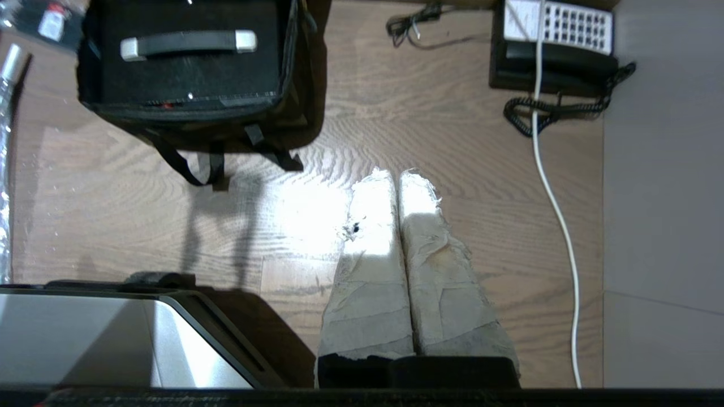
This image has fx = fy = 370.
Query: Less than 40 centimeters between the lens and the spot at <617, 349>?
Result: no
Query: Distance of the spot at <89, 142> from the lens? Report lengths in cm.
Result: roughly 67.9 centimeters
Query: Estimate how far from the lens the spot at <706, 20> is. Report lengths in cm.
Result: roughly 47.6 centimeters
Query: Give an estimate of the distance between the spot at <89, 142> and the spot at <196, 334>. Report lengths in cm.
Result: roughly 50.5 centimeters
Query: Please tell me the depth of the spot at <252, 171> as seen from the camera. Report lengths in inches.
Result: roughly 26.5 inches
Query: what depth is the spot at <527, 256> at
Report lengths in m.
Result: roughly 0.664 meters
